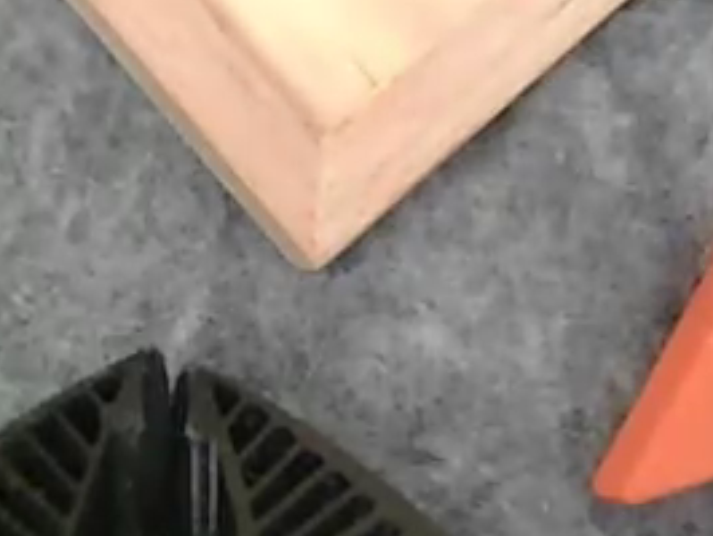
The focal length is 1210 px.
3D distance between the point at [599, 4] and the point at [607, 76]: 9 mm
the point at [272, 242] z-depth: 140 mm
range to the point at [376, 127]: 141 mm
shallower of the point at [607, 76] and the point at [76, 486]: the point at [76, 486]
